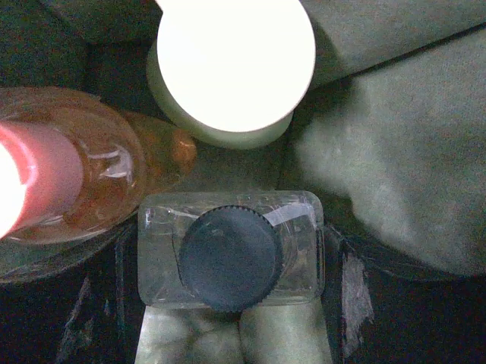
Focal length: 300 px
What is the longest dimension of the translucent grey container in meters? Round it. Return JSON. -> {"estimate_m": 0.07}
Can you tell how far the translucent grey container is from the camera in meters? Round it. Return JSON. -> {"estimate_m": 0.09}
